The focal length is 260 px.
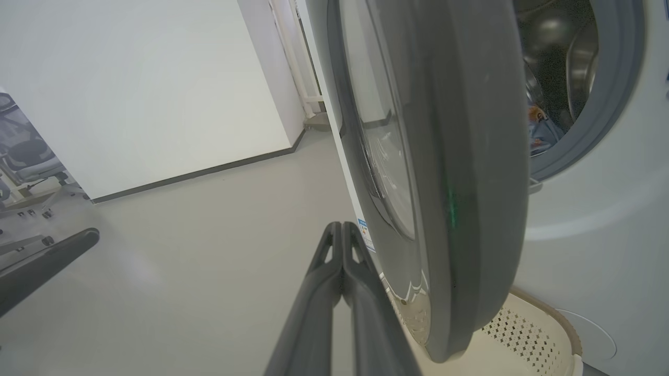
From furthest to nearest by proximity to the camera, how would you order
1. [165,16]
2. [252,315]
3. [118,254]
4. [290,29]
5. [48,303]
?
[290,29] → [165,16] → [118,254] → [48,303] → [252,315]

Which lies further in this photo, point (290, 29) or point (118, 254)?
point (290, 29)

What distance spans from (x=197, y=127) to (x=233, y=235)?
3.838ft

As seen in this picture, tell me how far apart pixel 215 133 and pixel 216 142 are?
0.226 feet

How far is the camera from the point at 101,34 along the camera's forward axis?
152.1 cm

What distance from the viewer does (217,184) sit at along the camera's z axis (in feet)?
5.878

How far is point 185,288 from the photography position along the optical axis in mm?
900

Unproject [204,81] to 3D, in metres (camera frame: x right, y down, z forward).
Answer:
(-0.844, -0.846, 1.679)

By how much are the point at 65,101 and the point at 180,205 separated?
1.209 meters

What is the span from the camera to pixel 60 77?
65.00 inches

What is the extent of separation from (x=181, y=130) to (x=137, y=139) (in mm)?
363

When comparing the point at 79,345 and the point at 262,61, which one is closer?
the point at 79,345

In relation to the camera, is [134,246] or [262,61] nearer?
[134,246]

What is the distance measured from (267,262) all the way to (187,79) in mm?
1495

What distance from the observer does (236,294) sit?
0.803m

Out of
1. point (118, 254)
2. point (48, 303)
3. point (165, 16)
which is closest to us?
point (48, 303)

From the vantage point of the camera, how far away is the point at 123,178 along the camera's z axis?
81.78 inches

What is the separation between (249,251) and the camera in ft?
3.239

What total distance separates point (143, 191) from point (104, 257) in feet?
3.278

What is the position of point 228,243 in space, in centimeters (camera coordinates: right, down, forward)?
(-43.5, 14.7, 107.5)

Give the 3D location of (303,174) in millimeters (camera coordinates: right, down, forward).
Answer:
(-169, -199, 1499)

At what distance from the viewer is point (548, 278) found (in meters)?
0.373

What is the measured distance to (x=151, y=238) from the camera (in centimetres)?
131.1
